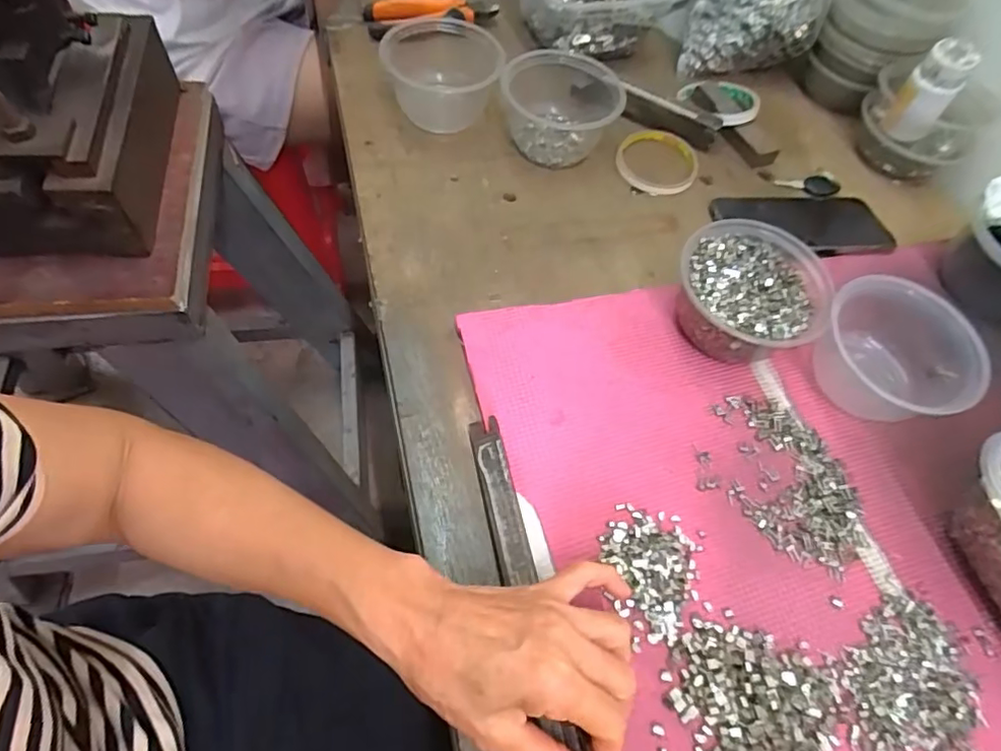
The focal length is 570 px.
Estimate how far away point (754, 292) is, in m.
0.43
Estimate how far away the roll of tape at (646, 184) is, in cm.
58.5
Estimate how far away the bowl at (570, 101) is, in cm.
57.7
